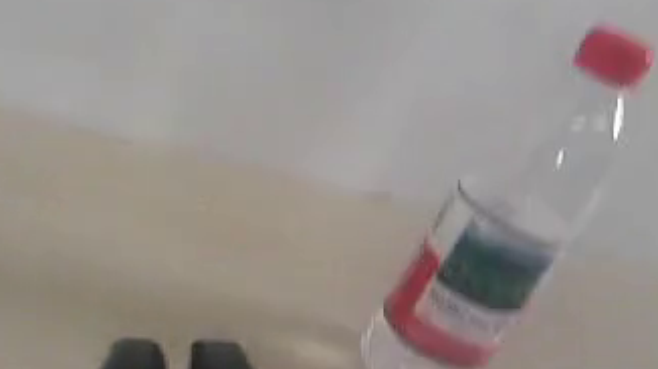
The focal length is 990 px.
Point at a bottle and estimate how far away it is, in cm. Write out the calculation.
Position in the image: (505, 226)
Edges: (463, 180), (562, 249)
Span in pixels = √((562 − 463)² + (249 − 180)²) = 121 px
Actual span ≈ 5.8 cm
Depth = focal length × actual span ÷ span in pixels = 990 × 5.8 ÷ 121 = 47.5 cm
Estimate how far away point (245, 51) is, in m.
0.66
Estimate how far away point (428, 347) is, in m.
0.53
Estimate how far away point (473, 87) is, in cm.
69.2
